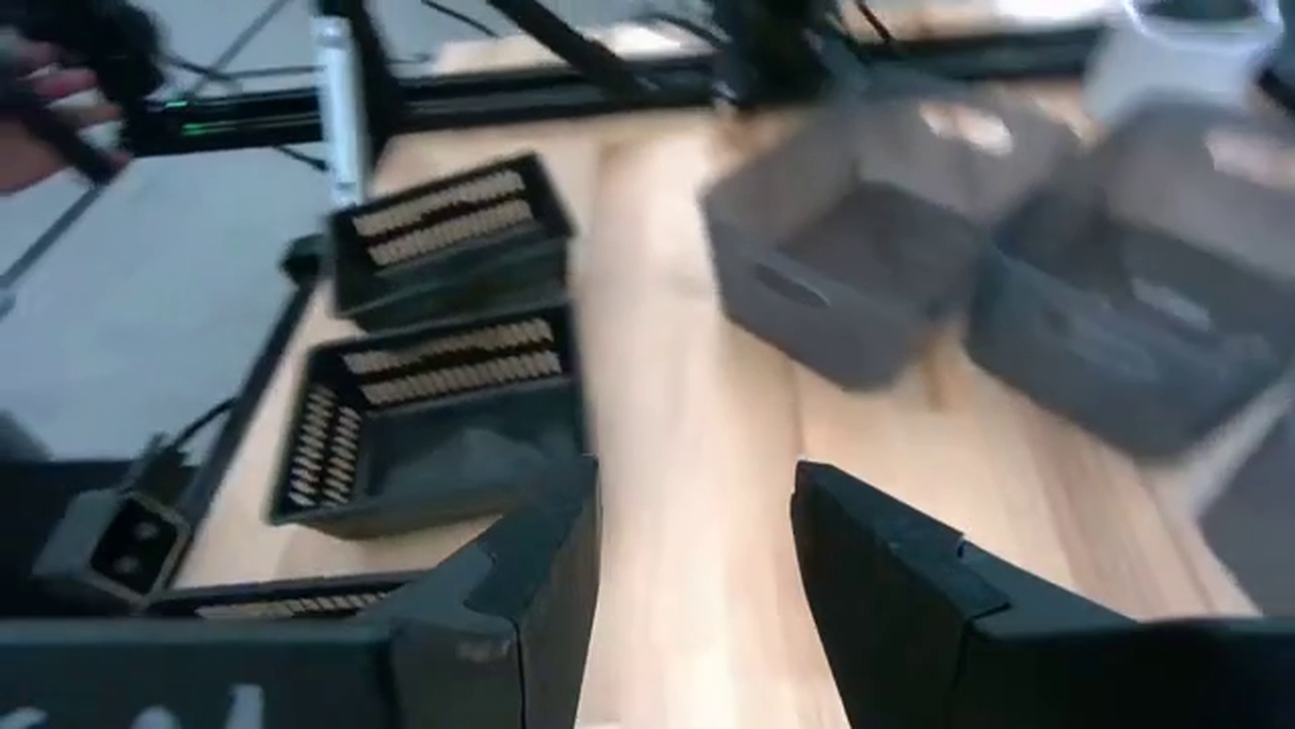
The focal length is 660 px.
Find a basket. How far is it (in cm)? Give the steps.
Pixel: (448, 250)
Endpoints: (335, 274), (567, 220)
Span in the image = √((567 - 335)² + (274 - 220)²) = 238 px
True span ≈ 15.7 cm
Depth = focal length × true span / span in the image = 660 × 15.7 / 238 = 43.5 cm
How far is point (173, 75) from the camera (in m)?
0.642
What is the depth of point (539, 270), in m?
0.429
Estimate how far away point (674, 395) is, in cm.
38.6
